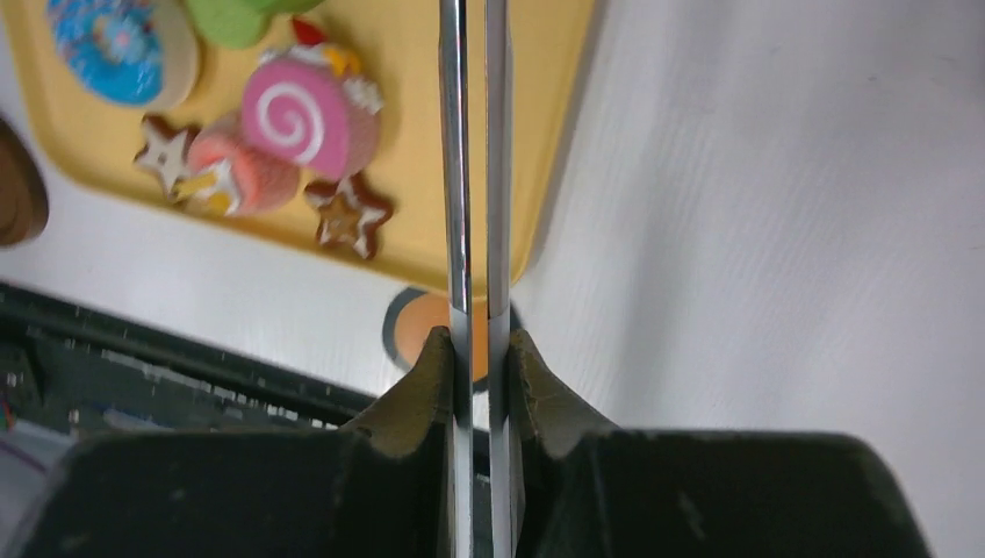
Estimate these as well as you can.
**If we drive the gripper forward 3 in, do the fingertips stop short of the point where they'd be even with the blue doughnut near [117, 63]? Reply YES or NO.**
YES.

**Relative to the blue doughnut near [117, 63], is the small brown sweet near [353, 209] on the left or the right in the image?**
Right.

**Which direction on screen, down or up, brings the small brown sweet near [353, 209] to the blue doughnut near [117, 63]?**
Up.

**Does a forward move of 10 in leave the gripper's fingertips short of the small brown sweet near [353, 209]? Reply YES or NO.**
NO.

